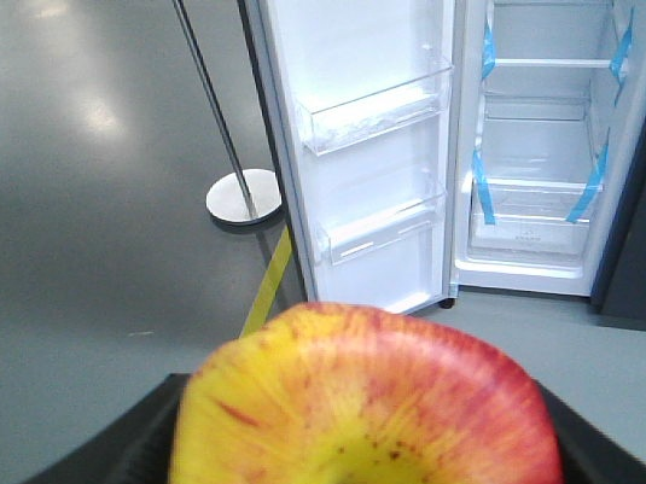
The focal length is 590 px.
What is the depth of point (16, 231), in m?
2.04
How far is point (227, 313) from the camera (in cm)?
168.0
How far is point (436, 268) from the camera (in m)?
1.47
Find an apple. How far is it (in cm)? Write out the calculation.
Position in the image: (365, 433)
Endpoints: (174, 441), (556, 441)
Apparent size = 556 - 174 = 382 px
Physical size ≈ 5.7 cm
Distance from the camera = focal length × physical size / apparent size = 590 × 5.7 / 382 = 8.8 cm
